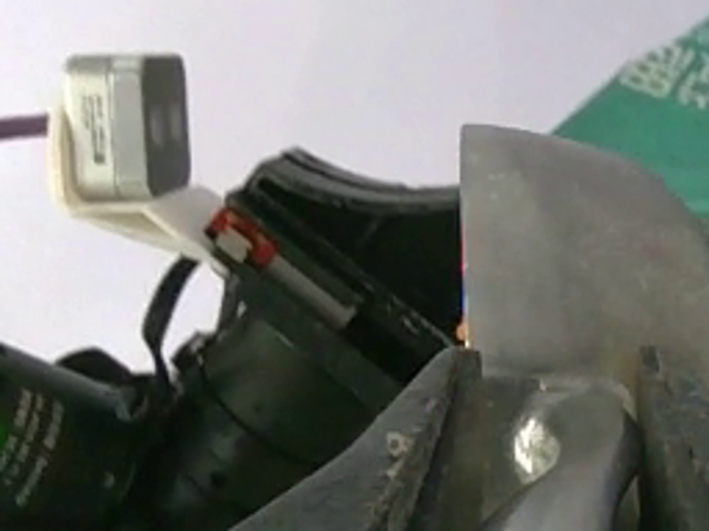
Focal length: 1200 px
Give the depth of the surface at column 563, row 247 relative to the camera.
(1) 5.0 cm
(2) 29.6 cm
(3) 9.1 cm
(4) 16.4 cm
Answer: 4
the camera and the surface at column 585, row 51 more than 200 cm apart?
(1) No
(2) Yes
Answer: 1
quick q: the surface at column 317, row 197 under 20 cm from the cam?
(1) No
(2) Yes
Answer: 1
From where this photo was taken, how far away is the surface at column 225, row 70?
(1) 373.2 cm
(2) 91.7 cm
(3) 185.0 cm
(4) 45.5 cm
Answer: 2
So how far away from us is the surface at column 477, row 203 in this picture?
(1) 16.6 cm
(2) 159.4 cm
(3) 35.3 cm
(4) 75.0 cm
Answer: 1
